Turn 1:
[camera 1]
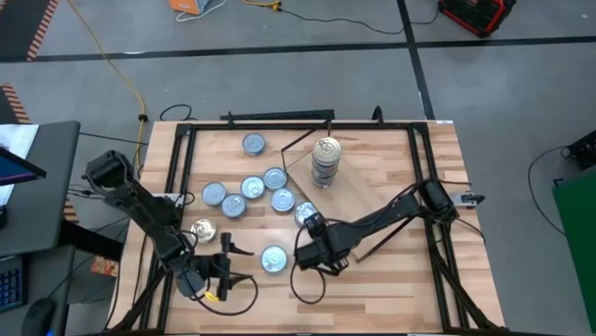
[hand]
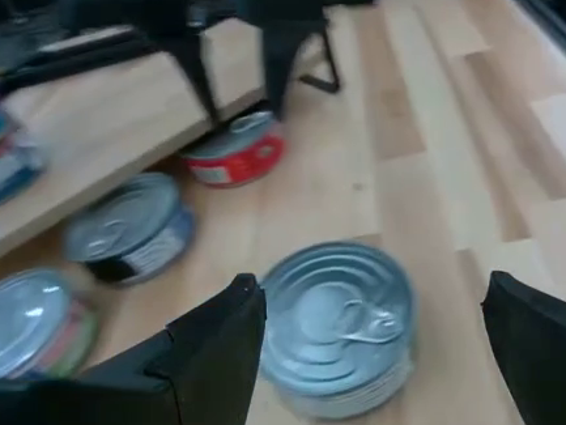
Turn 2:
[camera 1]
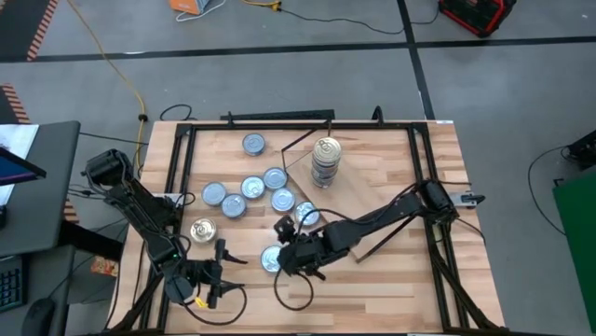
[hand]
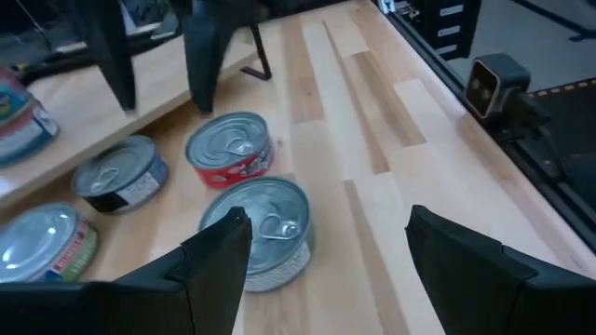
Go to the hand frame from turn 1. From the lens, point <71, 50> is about 0.74 meters away.
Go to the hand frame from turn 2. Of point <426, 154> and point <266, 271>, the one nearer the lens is point <266, 271>.
